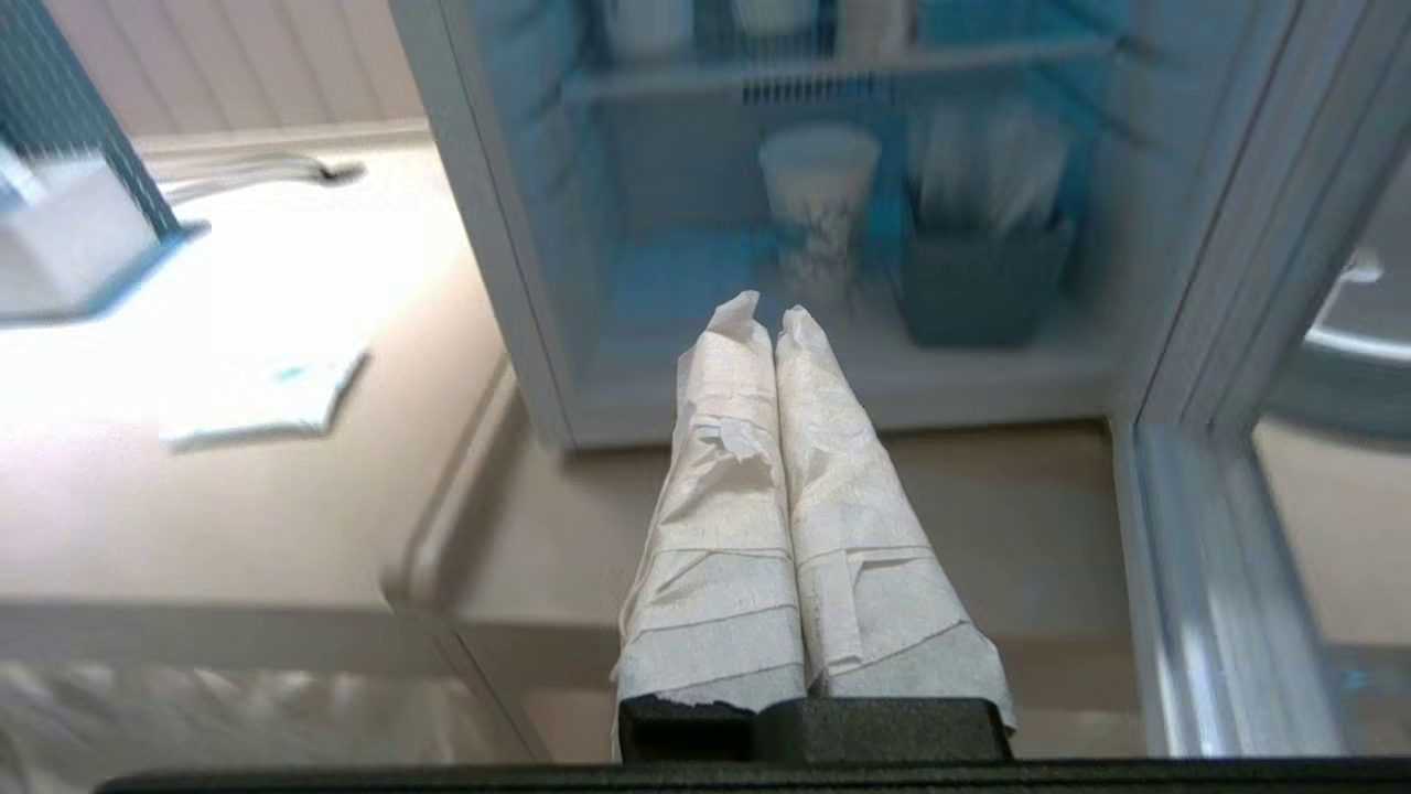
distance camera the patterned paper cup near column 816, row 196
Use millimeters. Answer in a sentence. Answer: From the lens, the patterned paper cup near column 816, row 196 is about 437 millimeters away.
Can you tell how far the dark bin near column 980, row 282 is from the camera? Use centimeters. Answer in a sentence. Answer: Along the camera's viewing axis, the dark bin near column 980, row 282 is 39.3 centimeters out.
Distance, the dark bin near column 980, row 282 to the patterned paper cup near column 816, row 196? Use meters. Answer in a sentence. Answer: The dark bin near column 980, row 282 and the patterned paper cup near column 816, row 196 sit about 0.112 meters from each other.
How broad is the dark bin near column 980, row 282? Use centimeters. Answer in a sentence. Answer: The dark bin near column 980, row 282 has a width of 8.6 centimeters.
